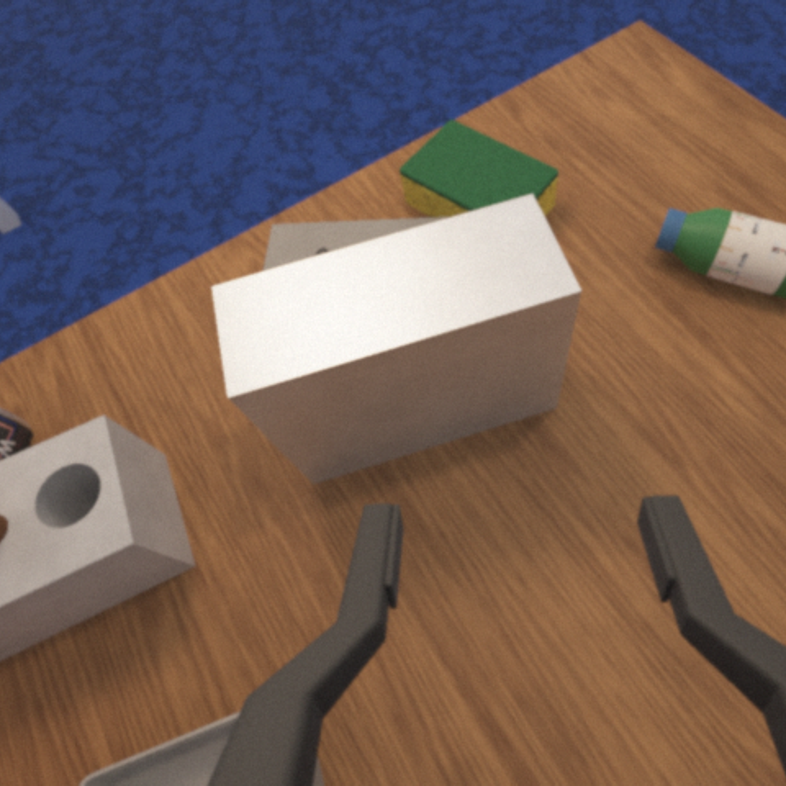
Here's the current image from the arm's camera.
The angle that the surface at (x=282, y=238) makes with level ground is 0°.
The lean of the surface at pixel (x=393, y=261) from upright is 90°.
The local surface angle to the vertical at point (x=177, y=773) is 90°.
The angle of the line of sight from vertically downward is 28°.
